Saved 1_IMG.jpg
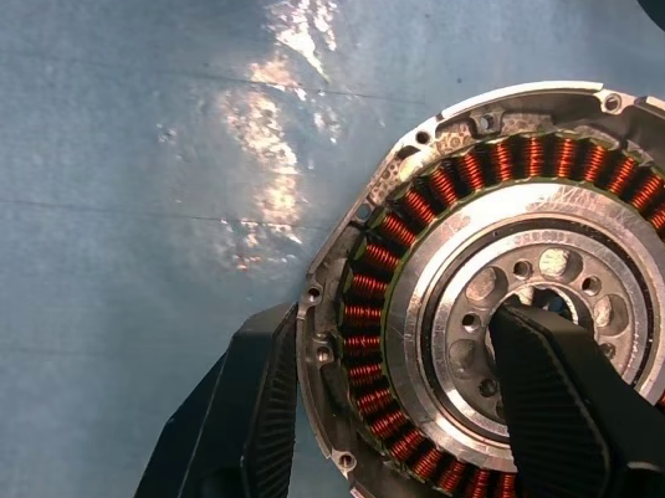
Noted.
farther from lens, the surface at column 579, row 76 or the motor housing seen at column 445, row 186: surface at column 579, row 76
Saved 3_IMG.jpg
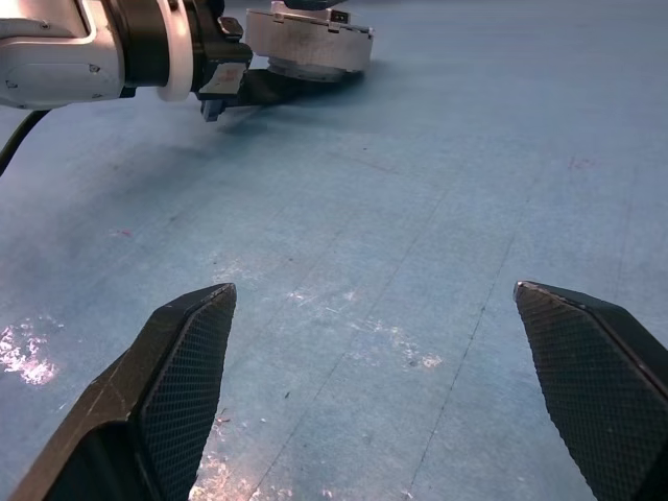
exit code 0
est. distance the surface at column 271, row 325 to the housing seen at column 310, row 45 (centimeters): 22.7
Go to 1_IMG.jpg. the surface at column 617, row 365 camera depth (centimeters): 10.9
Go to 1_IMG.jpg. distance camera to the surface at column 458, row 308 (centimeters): 10.4
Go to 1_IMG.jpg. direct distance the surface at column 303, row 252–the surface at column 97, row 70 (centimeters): 6.7
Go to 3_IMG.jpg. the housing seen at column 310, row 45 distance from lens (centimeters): 30.4
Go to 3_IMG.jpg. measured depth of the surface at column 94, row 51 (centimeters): 21.6
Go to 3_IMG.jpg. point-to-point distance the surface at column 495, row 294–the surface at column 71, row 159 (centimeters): 32.3
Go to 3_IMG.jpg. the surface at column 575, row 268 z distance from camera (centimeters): 16.9
